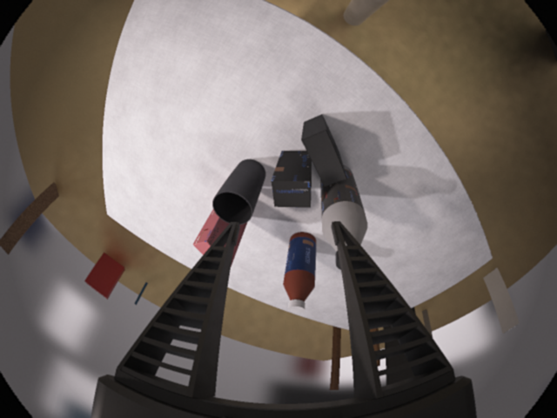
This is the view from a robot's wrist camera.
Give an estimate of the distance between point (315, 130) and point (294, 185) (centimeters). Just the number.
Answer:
7.2
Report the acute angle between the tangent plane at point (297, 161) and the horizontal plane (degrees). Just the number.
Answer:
90
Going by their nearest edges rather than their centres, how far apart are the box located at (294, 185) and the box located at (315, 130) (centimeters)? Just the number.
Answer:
1.0
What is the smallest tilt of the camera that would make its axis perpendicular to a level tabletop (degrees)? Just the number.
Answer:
40
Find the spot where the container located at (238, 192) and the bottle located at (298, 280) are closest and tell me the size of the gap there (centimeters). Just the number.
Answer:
13.7
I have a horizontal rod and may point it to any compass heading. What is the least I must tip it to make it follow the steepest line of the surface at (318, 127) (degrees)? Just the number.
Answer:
90
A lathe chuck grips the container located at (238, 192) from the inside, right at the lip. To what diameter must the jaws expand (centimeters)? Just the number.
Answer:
5.8
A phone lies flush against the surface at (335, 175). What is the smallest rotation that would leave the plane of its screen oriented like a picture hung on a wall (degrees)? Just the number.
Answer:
90
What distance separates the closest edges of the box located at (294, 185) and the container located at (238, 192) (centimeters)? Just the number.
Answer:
3.0
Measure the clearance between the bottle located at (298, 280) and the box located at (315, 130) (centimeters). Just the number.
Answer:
17.5
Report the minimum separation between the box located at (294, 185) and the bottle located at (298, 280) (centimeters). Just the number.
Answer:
14.4
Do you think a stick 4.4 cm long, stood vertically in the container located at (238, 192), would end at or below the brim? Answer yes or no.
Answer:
Yes.
